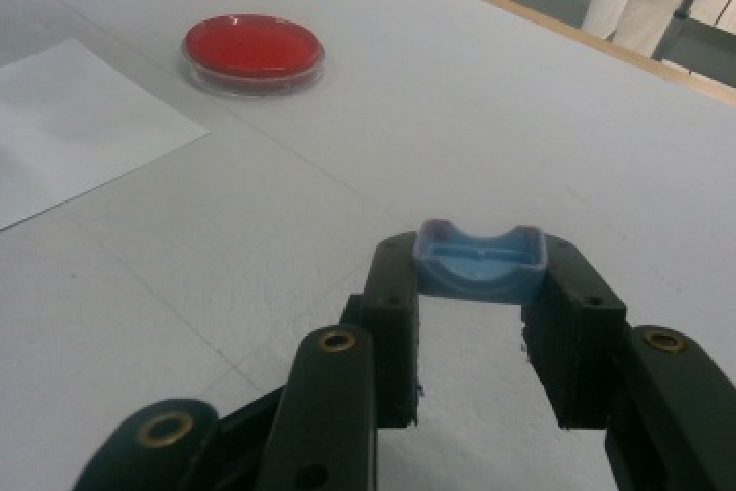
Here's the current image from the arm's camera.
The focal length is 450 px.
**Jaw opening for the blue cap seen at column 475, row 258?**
1.4 cm

